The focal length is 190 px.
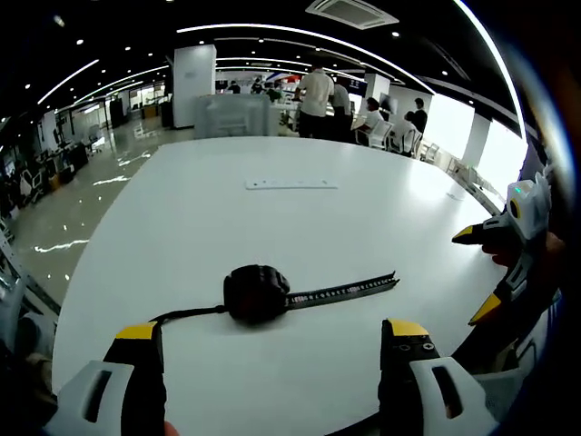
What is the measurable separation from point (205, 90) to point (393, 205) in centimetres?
527.9

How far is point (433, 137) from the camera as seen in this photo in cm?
316.6

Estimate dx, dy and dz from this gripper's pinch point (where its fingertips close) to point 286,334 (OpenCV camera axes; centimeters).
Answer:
(0.5, 8.9, 12.7)

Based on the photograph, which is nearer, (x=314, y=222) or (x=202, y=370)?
(x=202, y=370)

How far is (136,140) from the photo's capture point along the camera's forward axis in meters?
3.297

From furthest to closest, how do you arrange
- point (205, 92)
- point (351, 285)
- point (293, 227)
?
point (205, 92) → point (293, 227) → point (351, 285)

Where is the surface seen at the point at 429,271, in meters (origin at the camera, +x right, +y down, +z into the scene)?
(0.345, 0.095, 0.338)

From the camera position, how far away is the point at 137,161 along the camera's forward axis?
2525mm

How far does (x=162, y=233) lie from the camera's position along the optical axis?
14.35 inches

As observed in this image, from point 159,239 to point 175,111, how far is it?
17.515ft

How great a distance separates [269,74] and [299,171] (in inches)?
251.90

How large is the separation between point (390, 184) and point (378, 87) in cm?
495.2

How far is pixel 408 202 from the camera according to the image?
56.0cm

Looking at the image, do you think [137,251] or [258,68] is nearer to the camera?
[137,251]

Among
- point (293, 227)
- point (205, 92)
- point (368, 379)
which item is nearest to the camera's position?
point (368, 379)

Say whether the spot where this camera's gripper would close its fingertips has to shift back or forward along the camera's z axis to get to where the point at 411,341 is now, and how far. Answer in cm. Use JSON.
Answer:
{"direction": "back", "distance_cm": 4.8}

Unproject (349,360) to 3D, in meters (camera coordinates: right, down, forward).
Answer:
(0.097, 0.183, 0.213)

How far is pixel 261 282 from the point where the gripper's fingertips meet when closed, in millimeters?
103

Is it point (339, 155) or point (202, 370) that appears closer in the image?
point (202, 370)

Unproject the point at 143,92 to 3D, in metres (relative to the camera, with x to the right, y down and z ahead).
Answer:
(-4.219, -4.256, 3.645)

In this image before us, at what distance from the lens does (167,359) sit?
0.622 feet

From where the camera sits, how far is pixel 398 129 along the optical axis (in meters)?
2.400

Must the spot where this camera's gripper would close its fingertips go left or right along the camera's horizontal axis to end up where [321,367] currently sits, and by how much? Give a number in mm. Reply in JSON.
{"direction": "right", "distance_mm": 52}

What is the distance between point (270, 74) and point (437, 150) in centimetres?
535.0

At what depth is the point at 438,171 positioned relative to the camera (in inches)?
38.60

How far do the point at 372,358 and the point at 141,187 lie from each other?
0.735 meters

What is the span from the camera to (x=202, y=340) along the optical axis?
0.223 metres
